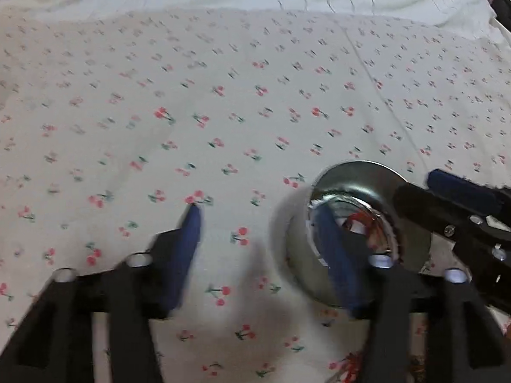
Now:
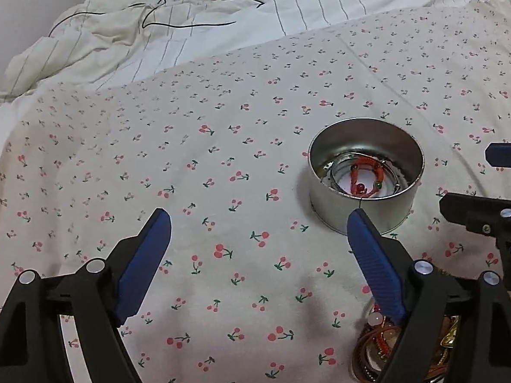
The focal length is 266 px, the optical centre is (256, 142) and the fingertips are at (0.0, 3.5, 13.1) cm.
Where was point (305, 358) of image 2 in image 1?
out of view
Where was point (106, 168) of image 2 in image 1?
[33, 139]
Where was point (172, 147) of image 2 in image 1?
[117, 130]
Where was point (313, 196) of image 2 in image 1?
[291, 246]
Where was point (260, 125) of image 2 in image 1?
[234, 123]
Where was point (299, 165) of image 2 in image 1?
[279, 197]
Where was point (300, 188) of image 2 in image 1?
[276, 231]
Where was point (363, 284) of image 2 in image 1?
[330, 361]
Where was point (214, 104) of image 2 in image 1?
[180, 78]
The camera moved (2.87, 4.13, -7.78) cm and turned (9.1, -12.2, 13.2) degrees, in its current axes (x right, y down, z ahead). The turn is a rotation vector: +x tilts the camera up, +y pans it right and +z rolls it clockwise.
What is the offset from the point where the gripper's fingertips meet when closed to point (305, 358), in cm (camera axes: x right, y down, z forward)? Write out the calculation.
Same point in image 1: out of view, so can't triangulate
Depth by eye ≈ 13.2 cm
Right of the camera ≈ 3.3 cm
Down from the camera ≈ 14.5 cm
From the fingertips = (right, down, depth) - fingertips = (3.3, 14.5, 13.2) - (0.0, 3.5, 13.1) = (3.3, 11.0, 0.1) cm
Would closing now pinch that exact spot? no
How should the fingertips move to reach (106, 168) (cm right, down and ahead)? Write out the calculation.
Same point in image 1: (33, 139)
Lens distortion: too large to triangulate
Depth by eye ≈ 30.1 cm
Right of the camera ≈ -19.2 cm
Down from the camera ≈ 3.4 cm
From the fingertips = (right, down, depth) - fingertips = (-19.2, 3.4, 30.1) - (0.0, 3.5, 13.1) = (-19.2, -0.1, 17.0) cm
Would closing now pinch that exact spot? no
